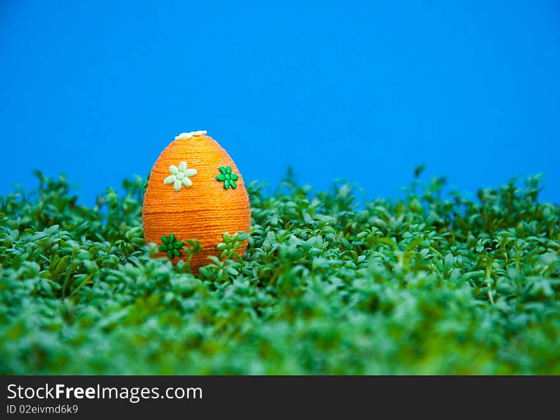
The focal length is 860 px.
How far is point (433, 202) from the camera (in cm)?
47.9
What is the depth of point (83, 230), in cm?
42.1
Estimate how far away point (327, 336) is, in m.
0.27
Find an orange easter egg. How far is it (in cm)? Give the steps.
Pixel: (194, 199)
Edge pixels: (193, 271), (200, 131)
Size in pixels = √((200 - 193)² + (271 - 131)²) = 140 px
True size ≈ 6.0 cm
Depth = focal length · true size / size in pixels = 860 · 6.0 / 140 = 36.9 cm
